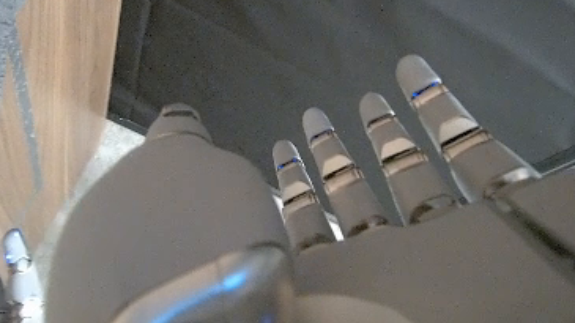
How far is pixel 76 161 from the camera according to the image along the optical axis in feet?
2.347

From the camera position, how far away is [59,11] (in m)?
0.383

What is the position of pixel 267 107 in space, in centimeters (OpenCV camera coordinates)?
(-4.3, -9.9, 69.4)

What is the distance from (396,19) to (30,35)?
0.456m

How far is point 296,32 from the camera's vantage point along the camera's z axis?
550mm

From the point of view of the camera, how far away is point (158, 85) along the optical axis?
707mm

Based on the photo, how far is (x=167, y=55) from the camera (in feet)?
2.108

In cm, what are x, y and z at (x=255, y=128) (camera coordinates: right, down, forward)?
(-7.0, -6.6, 74.9)

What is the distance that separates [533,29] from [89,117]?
29.63 inches

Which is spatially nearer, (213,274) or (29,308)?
(213,274)

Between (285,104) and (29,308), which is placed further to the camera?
(285,104)

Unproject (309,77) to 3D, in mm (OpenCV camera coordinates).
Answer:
(37, -136, 614)

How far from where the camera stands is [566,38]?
19.03 inches

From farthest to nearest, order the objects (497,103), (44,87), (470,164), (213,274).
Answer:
(497,103) > (44,87) > (470,164) > (213,274)

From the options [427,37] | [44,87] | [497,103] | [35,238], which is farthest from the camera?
[35,238]

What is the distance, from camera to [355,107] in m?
0.648

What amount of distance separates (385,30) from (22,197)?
1.957 feet

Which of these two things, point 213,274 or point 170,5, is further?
point 170,5

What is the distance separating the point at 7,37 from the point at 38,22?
8.7 cm

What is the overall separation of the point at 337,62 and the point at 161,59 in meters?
0.334

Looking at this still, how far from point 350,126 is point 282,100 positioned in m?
0.142

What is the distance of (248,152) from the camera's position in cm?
81.7

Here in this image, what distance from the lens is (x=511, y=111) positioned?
59.0cm
